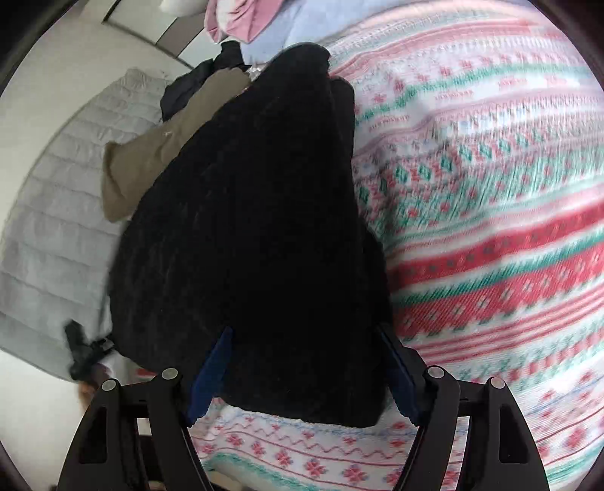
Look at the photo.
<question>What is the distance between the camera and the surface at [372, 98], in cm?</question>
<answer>22.8</answer>
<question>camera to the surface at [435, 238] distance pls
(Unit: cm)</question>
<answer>15.1</answer>
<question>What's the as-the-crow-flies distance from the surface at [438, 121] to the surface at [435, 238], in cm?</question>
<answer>12.6</answer>
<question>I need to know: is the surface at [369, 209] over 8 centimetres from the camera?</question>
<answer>Yep</answer>
